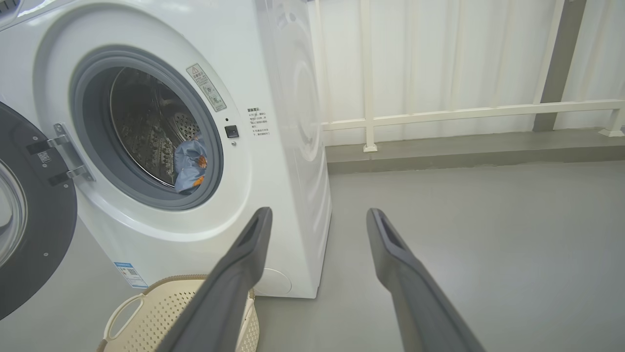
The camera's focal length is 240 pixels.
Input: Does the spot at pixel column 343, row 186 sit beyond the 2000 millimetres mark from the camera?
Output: no
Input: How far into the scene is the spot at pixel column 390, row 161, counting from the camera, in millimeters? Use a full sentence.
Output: Along the camera's viewing axis, the spot at pixel column 390, row 161 is 1204 millimetres out.
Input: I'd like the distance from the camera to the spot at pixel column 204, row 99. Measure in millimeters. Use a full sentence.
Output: Relative to the camera, the spot at pixel column 204, row 99 sits at a depth of 416 millimetres.
